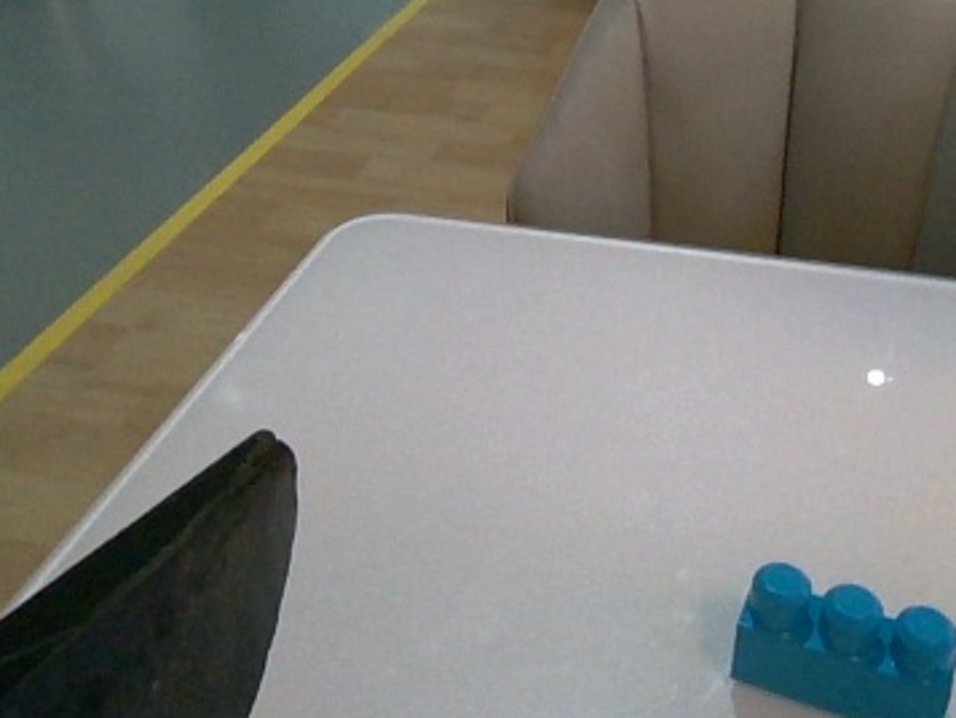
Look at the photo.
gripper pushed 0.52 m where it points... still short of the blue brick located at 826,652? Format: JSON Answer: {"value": false}
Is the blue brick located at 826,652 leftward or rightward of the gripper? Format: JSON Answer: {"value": "right"}
